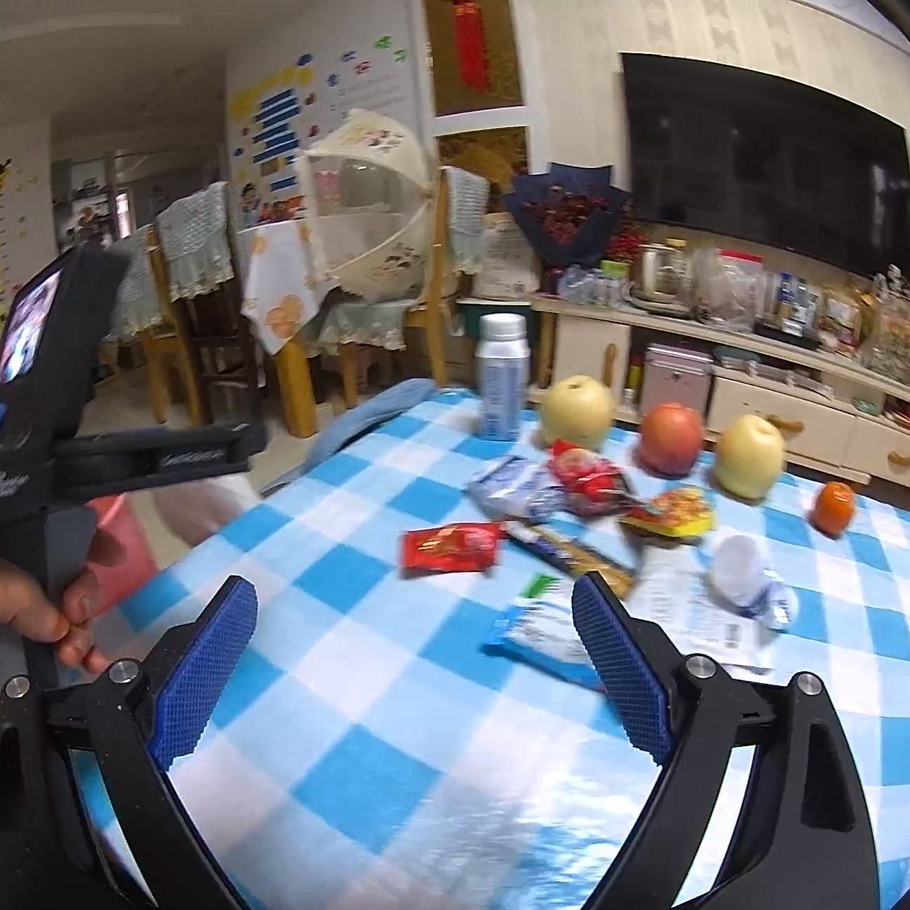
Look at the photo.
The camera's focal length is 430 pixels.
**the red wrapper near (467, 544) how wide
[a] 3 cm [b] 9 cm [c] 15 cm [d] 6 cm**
a

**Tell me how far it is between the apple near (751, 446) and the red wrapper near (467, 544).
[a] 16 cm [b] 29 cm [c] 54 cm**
b

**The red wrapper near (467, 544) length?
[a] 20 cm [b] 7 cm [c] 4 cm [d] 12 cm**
b

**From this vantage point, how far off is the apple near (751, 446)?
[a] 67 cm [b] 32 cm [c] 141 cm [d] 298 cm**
b

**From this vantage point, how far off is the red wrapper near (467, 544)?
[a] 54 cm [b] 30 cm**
b

